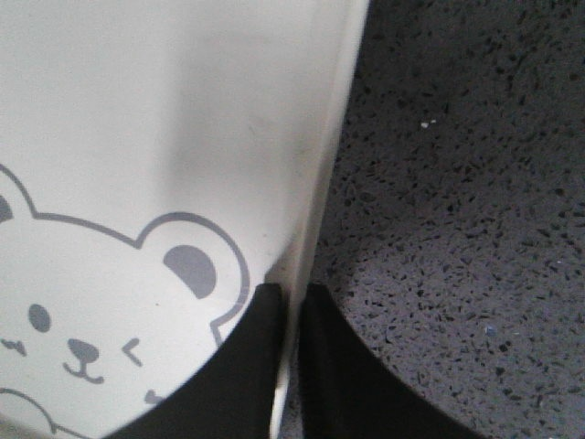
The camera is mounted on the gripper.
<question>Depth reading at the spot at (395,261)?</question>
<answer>Roughly 5.6 in</answer>
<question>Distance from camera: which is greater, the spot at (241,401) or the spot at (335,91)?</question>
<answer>The spot at (335,91)</answer>
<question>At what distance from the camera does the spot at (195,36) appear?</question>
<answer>Roughly 4.3 in</answer>
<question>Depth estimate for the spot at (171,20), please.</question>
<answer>Roughly 4.3 in</answer>
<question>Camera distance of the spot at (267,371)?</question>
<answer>Roughly 3.0 in</answer>
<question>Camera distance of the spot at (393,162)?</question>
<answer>Roughly 5.4 in</answer>
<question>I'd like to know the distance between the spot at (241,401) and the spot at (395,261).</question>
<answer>Roughly 3.4 in</answer>
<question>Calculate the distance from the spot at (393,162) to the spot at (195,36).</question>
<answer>Roughly 2.6 in</answer>
